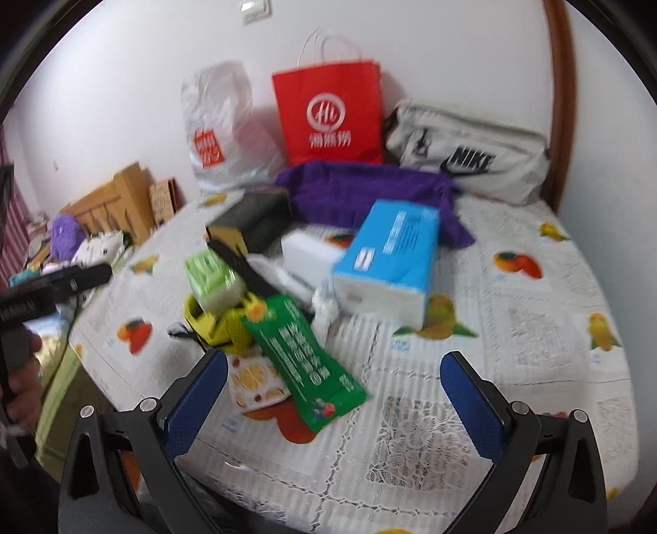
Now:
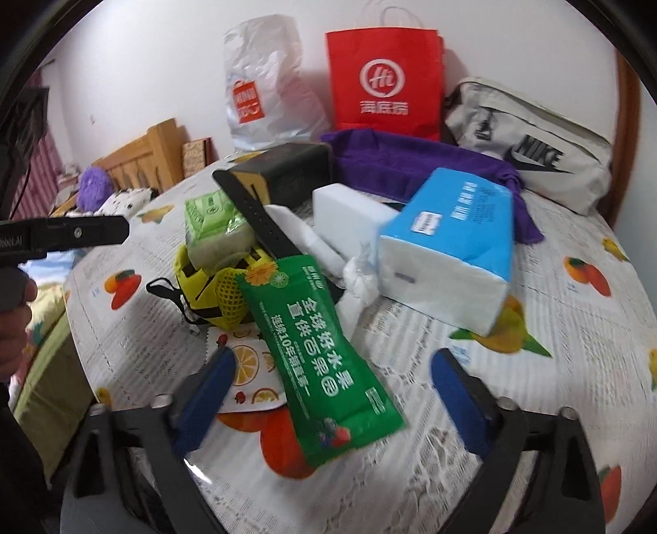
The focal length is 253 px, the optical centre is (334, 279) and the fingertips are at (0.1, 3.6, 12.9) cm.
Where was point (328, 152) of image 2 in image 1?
[286, 197]
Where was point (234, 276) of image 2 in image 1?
[238, 317]
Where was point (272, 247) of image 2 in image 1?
[259, 290]
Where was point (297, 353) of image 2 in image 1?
[291, 361]
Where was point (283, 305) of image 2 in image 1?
[275, 331]
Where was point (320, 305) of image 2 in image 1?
[299, 326]
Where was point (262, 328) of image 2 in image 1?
[264, 349]
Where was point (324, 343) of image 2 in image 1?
[307, 351]
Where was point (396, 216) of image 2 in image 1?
[344, 256]
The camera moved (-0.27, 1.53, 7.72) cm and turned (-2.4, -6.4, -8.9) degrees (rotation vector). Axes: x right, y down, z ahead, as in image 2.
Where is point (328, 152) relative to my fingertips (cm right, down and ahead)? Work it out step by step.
In image 1: (286, 197)
Lens distortion: too large to triangulate
Depth ≈ 30.4 cm
Right of the camera ≈ -0.8 cm
Down from the camera ≈ -16.7 cm
From the fingertips = (right, down, depth) - fingertips = (-0.8, -16.7, 30.4) - (0.1, 3.6, 12.9) = (-0.9, -20.3, 17.5) cm
If I closed now, would that point be between the fingertips? no
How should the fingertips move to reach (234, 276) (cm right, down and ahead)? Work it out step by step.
In image 1: (238, 317)
Lens distortion: too large to triangulate
Depth ≈ 16.0 cm
Right of the camera ≈ -6.6 cm
Down from the camera ≈ -0.2 cm
From the fingertips = (right, down, depth) - fingertips = (-6.6, -0.2, 16.0) - (0.1, 3.6, 12.9) = (-6.7, -3.8, 3.1) cm
If I closed now, would that point be between the fingertips? no
